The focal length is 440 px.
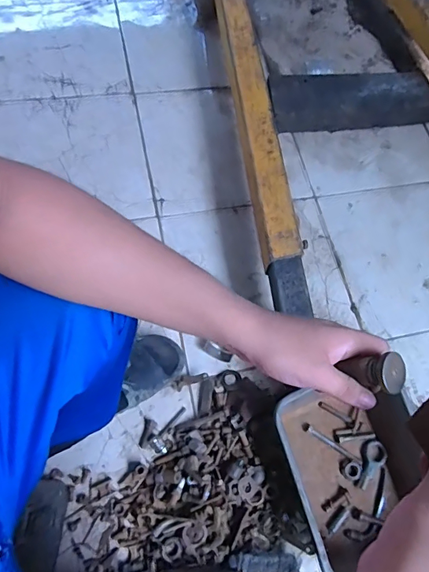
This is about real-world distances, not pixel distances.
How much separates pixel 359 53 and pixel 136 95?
68.6 cm

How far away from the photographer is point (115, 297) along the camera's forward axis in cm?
37.8

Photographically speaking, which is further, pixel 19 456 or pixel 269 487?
pixel 269 487

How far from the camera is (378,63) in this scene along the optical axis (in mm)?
1282

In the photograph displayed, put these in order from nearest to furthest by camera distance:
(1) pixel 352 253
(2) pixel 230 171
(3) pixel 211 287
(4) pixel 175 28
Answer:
(3) pixel 211 287 → (1) pixel 352 253 → (2) pixel 230 171 → (4) pixel 175 28

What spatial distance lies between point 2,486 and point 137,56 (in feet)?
3.71

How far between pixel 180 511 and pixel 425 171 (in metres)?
1.01

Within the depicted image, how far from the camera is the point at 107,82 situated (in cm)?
118.2

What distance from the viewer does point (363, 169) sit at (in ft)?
3.73

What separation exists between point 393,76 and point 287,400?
94.9 cm

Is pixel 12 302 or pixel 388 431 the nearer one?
pixel 12 302

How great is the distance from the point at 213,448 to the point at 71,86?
95.7 centimetres

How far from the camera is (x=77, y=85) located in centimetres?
116.7

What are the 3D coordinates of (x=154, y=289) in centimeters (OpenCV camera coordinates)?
(-4.9, 0.4, 37.2)

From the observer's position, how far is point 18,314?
1.377 feet

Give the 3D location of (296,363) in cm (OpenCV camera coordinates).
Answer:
(7.1, 6.7, 37.0)

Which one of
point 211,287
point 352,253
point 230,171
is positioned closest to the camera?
point 211,287

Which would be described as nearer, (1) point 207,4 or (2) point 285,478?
(2) point 285,478

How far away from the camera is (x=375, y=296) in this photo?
999 mm

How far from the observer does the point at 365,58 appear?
4.248 ft

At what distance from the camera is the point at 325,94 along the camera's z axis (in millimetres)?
1150

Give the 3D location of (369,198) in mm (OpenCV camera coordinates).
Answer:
(403, -226, 1105)

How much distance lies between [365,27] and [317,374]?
137.4 centimetres
